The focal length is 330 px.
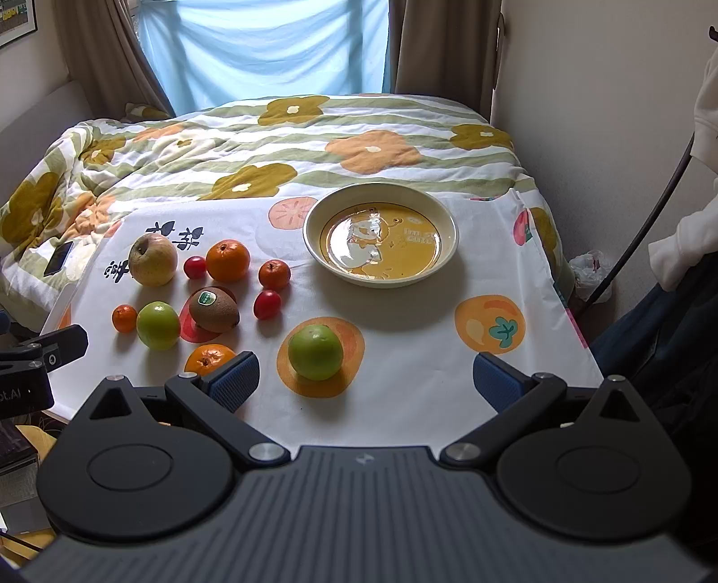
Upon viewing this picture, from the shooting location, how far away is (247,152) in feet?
3.355

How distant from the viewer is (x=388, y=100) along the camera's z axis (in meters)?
1.216

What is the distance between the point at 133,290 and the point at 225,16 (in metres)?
1.555

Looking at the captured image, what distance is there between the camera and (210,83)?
142.2cm

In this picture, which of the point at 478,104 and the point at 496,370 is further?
the point at 478,104

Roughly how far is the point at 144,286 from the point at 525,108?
1.373m

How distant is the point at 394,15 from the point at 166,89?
4.120ft

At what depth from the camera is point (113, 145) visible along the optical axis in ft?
3.420

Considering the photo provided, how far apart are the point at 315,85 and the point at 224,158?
0.806 meters

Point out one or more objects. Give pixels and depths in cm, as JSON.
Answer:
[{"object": "empty yellow duck bowl", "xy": [380, 233], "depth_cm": 45.8}]

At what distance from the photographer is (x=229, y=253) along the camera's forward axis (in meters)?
0.386

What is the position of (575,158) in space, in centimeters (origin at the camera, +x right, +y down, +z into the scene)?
(67.9, -37.8, 86.8)

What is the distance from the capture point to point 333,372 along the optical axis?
0.312 meters

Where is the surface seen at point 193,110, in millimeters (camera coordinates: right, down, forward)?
(-942, -924, 1520)

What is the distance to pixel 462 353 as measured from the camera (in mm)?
344

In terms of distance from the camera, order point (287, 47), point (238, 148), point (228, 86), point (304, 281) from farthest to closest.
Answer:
point (228, 86), point (287, 47), point (238, 148), point (304, 281)

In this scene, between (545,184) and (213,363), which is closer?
(213,363)

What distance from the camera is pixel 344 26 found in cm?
129.2
